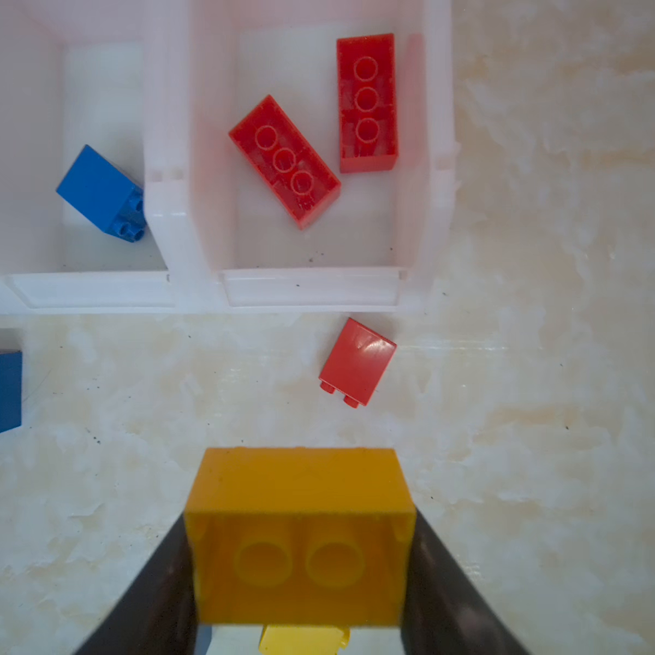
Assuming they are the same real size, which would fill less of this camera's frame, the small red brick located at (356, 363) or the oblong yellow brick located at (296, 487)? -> the small red brick
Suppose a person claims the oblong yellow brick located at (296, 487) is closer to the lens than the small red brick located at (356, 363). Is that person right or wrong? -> right
